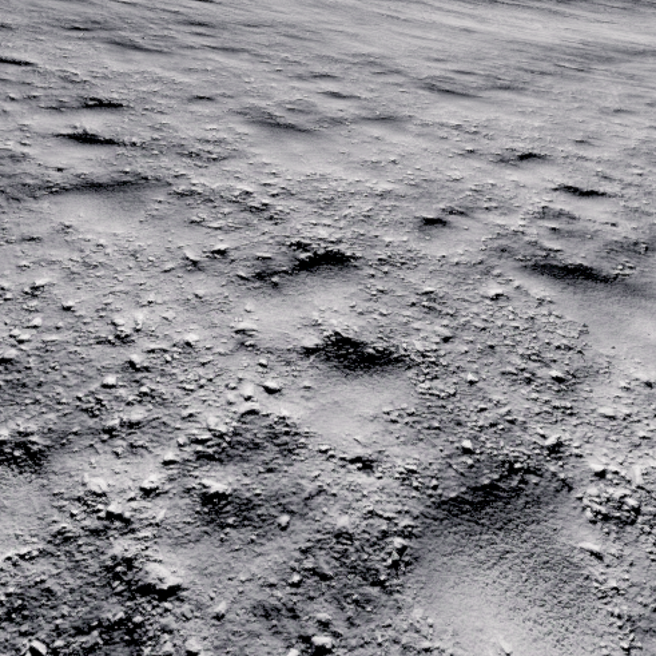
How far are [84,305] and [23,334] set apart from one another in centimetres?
40

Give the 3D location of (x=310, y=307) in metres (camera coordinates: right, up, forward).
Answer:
(-0.13, 0.16, 3.19)

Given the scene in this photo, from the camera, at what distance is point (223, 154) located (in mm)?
4888

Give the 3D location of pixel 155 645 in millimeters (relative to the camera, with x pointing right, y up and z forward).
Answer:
(-672, -1229, 1748)

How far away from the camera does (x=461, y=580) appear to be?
6.70ft

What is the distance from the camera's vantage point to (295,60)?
27.0 feet

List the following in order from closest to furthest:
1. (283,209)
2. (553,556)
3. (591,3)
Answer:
1. (553,556)
2. (283,209)
3. (591,3)

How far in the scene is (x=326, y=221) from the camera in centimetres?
405

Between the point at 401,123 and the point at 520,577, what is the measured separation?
20.0 feet

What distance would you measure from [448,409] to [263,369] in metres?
1.18

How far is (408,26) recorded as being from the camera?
13.4m

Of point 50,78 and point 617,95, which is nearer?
point 50,78

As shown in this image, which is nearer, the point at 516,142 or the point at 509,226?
the point at 509,226

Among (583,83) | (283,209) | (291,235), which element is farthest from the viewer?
(583,83)

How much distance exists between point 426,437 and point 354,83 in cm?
725

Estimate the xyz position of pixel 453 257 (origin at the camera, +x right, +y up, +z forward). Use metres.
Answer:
(1.14, 0.65, 3.85)

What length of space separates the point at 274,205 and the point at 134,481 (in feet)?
9.32

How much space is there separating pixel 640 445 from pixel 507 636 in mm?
1459

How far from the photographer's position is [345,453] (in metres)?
2.41

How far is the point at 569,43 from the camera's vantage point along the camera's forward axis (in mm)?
14752

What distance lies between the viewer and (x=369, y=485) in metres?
2.30

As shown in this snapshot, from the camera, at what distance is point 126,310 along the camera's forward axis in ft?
9.69

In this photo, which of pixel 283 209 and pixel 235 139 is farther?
pixel 235 139
